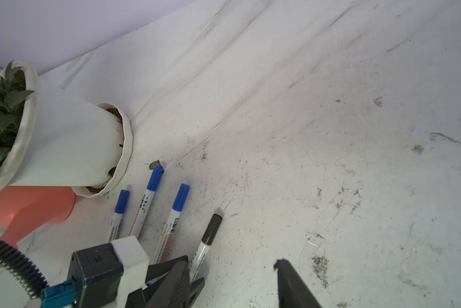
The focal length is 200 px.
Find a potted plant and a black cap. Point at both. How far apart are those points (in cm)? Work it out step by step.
Potted plant: at (27, 134), depth ≈ 22.5 cm
Black cap: at (212, 228), depth ≈ 24.9 cm
Gap across the image ≈ 23.1 cm
Depth gap = 24.9 - 22.5 = 2.4 cm
Total distance = √(gap across the image² + depth gap²) = √(23.1² + 2.4²) = 23.2 cm
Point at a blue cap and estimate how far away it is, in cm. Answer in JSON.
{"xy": [184, 188], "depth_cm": 27.8}
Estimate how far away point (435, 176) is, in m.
0.18
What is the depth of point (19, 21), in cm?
40.4
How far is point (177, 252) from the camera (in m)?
0.28
